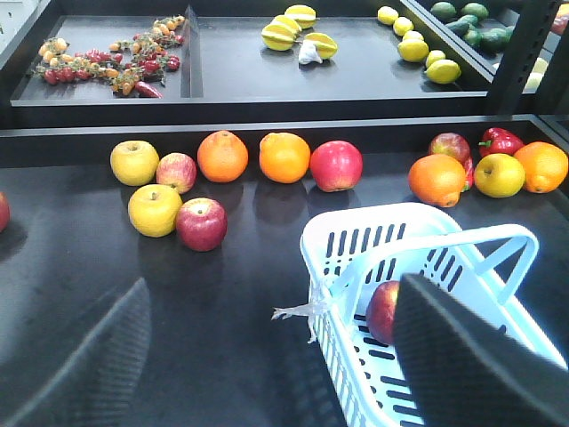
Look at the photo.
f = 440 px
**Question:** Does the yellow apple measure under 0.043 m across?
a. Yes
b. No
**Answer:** b.

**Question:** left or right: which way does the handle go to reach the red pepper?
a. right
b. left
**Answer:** a.

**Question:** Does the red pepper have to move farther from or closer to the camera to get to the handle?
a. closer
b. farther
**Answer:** a.

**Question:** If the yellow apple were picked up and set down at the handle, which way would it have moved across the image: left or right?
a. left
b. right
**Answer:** b.

